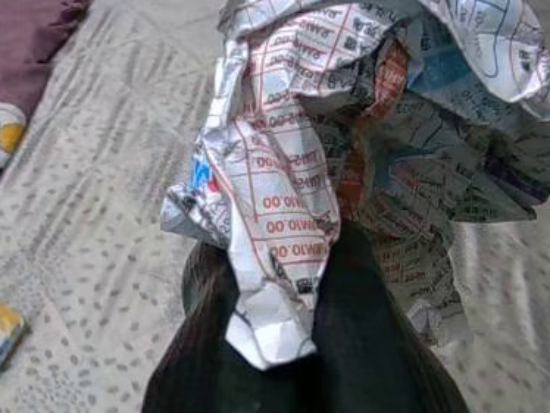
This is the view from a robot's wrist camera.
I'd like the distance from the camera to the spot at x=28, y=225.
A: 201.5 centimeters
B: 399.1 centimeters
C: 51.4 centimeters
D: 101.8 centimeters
C

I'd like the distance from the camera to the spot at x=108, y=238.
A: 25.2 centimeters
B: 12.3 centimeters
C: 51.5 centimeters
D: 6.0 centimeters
C

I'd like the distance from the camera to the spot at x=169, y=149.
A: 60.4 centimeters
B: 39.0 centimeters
A

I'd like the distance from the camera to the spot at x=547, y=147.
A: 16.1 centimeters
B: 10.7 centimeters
B

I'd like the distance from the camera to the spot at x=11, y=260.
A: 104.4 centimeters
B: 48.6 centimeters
B

